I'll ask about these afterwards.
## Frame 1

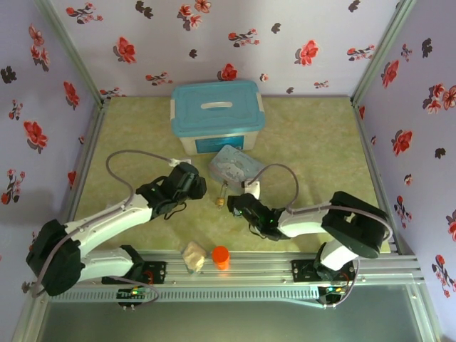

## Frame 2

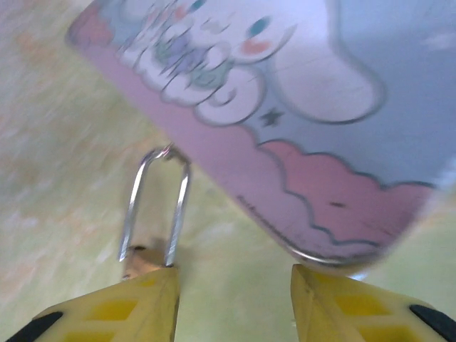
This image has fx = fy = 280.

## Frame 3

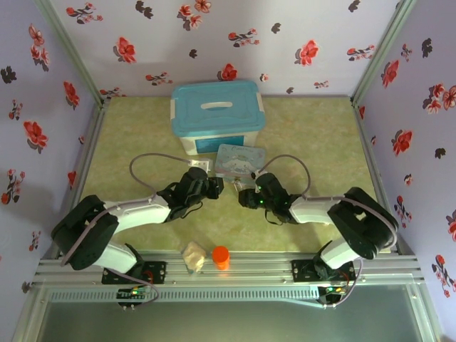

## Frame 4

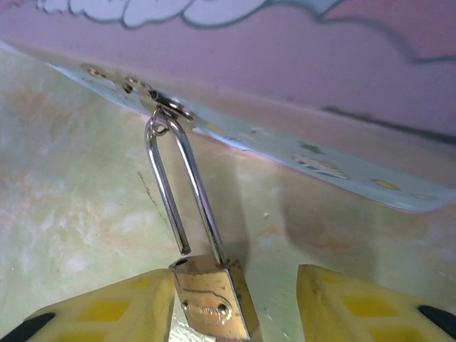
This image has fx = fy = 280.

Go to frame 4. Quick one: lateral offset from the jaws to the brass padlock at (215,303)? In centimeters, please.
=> 0.7 centimetres left.
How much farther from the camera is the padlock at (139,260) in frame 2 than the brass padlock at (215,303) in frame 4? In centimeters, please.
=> 4.4 centimetres.
